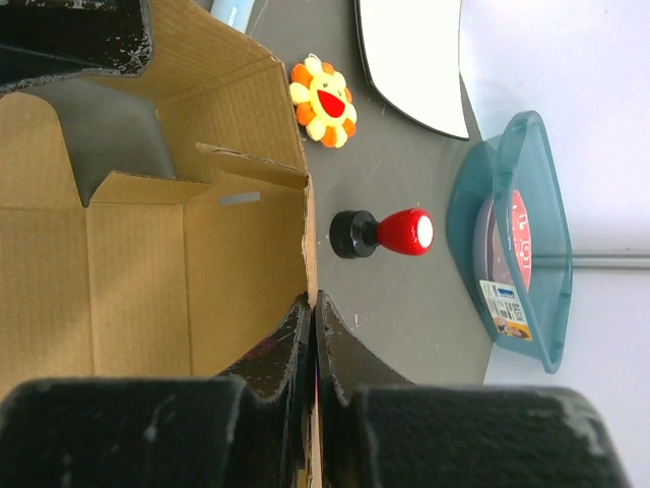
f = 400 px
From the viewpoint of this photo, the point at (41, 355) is seventeen centimetres away.
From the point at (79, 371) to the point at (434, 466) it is twenty centimetres.
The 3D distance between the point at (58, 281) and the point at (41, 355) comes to three centimetres.
